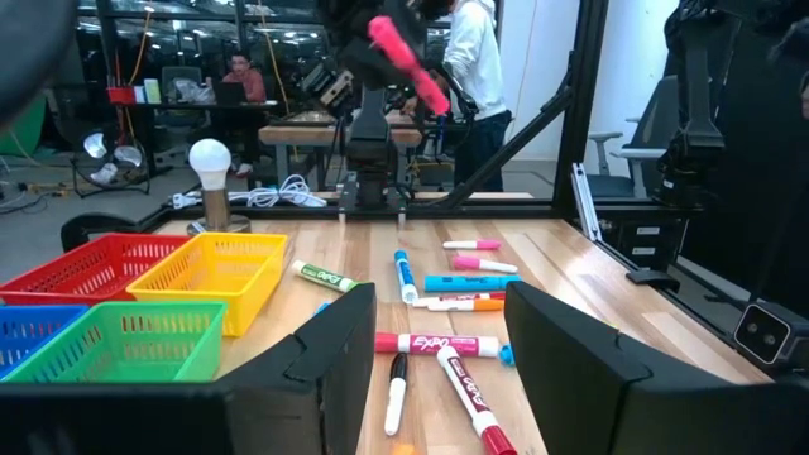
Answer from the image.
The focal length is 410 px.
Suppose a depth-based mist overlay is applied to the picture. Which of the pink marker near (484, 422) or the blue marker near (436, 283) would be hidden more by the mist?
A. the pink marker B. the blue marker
B
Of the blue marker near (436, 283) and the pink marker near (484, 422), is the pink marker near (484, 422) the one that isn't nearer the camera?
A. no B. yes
A
